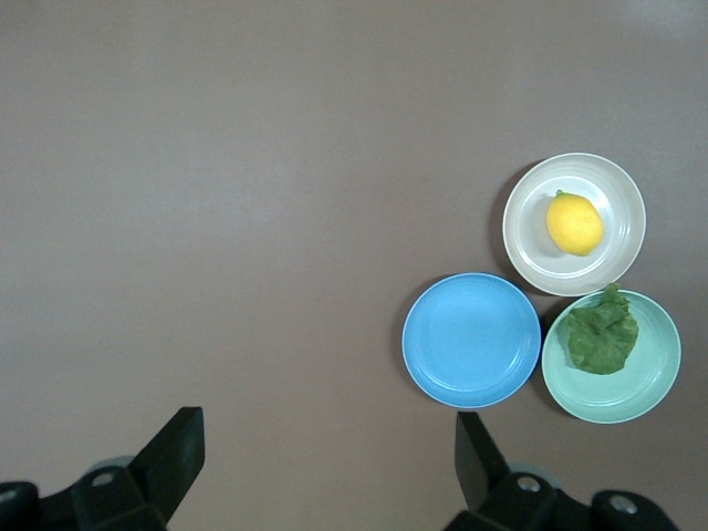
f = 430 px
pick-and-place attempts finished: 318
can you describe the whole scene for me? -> three round plates sit close together on the right side of a plain greyish-brown surface. the whitish one holds a yellow lemon, the mint green one holds a green leaf, and the blue one is empty. two black gripper fingers poke in from the bottom edge.
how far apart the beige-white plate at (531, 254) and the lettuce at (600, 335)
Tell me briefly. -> The beige-white plate at (531, 254) and the lettuce at (600, 335) sit about 0.153 m from each other.
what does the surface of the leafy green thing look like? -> wrinkled and crinkly
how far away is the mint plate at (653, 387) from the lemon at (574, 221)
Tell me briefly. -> The distance separating the lemon at (574, 221) and the mint plate at (653, 387) is roughly 0.294 m.
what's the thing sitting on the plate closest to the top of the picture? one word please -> lemon
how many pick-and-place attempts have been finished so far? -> 318 attempts have been finished.
